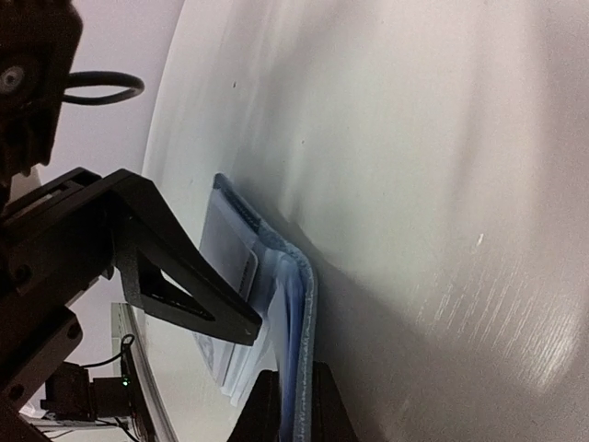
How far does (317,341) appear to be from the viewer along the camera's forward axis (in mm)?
108

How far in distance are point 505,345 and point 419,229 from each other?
3.7 cm

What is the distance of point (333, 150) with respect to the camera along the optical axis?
109 millimetres

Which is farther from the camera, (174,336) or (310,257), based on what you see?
(174,336)

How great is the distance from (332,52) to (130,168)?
1.508 feet

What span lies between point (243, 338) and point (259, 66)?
0.461ft

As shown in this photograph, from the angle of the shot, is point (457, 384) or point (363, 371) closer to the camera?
point (457, 384)

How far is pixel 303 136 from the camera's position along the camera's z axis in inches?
4.90

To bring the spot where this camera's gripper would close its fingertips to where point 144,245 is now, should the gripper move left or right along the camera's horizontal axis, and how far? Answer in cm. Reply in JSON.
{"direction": "left", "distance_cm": 5.6}

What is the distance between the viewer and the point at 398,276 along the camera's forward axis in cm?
8.3

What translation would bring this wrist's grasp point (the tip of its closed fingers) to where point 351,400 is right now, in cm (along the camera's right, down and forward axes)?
(2.1, 0.6, -0.2)

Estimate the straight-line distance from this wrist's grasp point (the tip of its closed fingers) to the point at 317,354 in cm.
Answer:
1.9

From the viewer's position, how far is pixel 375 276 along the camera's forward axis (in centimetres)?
9.0

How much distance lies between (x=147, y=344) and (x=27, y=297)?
0.332 metres

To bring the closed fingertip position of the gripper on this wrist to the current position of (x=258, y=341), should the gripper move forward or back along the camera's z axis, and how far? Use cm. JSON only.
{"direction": "forward", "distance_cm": 3.6}

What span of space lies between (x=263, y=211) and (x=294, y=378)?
81 millimetres

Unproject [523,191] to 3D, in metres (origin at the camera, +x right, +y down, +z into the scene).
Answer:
(0.051, -0.007, 0.056)

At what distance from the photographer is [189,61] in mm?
308

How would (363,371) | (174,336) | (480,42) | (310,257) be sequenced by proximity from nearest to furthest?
(480,42) < (363,371) < (310,257) < (174,336)

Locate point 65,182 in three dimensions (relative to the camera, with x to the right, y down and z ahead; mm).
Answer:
(-91, -16, 108)

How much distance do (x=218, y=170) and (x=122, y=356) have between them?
1.352ft

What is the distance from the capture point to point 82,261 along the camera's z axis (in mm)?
112

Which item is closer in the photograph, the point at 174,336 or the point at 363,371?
the point at 363,371

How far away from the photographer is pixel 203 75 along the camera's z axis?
24.8 centimetres

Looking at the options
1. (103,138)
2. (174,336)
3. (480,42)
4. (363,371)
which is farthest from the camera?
(103,138)

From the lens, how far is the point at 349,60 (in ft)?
0.342

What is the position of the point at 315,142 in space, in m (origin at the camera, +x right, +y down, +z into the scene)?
(0.010, -0.030, 0.118)
